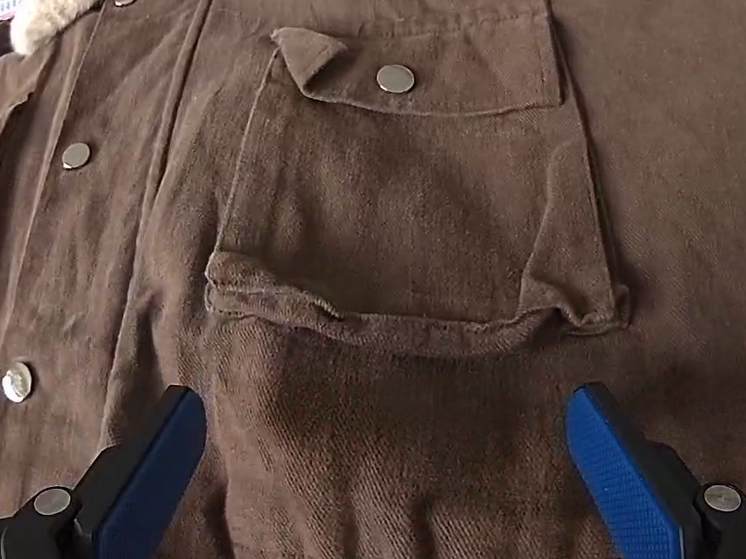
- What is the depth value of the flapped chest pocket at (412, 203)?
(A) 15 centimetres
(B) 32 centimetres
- (A) 15 centimetres
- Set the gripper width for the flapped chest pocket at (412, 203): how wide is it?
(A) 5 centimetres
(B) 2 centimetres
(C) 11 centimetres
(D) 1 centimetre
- (C) 11 centimetres
